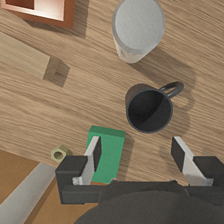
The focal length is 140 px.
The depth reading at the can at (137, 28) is 5.0 inches.
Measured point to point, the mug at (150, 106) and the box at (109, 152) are 5.0 inches apart.
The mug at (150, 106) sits 10.9 inches from the camera.
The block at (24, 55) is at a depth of 9.5 inches.
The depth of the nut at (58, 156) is 12.8 inches.
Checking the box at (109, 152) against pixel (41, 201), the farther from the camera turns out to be pixel (41, 201).
